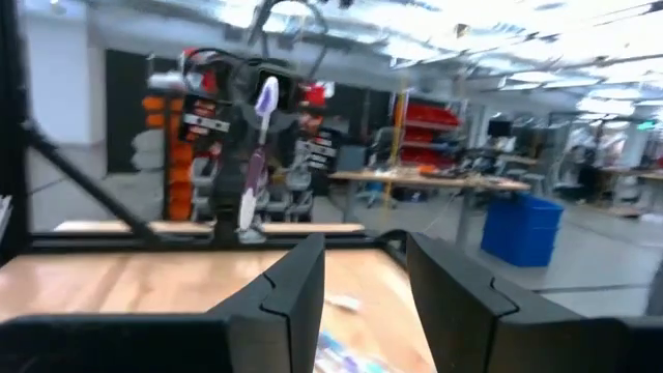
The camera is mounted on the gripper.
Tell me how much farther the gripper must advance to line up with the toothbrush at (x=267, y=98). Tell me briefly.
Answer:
Around 31.1cm to go.
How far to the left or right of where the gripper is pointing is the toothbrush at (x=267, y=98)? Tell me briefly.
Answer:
8.8cm left to line up with the toothbrush at (x=267, y=98).
